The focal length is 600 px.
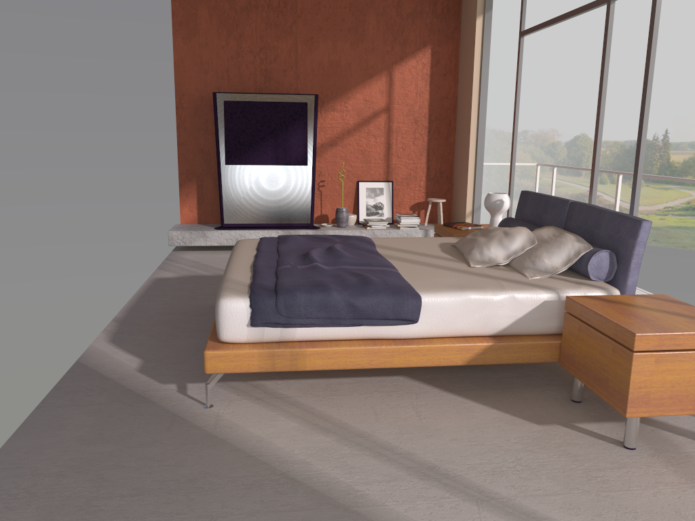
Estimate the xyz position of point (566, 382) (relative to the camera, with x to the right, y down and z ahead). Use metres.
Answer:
(1.26, 0.70, 3.47)

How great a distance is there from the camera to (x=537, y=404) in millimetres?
3173

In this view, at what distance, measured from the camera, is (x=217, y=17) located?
23.3ft

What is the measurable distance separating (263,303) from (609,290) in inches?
74.5

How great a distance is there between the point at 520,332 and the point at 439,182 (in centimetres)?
476

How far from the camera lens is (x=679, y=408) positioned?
2.66 m

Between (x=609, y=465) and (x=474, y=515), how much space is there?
2.47ft

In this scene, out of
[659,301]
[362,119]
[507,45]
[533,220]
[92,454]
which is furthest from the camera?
[507,45]

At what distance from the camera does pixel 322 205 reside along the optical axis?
7.70 metres

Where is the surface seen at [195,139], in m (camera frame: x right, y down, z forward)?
(-1.86, -1.48, 7.35)

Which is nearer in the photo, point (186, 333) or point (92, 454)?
point (92, 454)

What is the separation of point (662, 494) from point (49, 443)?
2.61 metres

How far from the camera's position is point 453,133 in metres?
7.72

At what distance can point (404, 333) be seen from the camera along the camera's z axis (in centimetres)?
320

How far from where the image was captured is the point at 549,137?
2295 cm

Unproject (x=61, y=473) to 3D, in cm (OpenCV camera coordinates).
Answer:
(-117, 88, 247)

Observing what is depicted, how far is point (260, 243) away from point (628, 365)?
8.79ft

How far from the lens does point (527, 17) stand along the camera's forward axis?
74.4 ft

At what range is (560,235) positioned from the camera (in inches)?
148

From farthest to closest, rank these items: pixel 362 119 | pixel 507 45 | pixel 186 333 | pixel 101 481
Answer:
pixel 507 45 > pixel 362 119 > pixel 186 333 > pixel 101 481

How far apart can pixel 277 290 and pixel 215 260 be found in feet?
12.3

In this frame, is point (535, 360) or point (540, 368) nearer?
point (535, 360)

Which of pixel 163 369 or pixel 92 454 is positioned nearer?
pixel 92 454
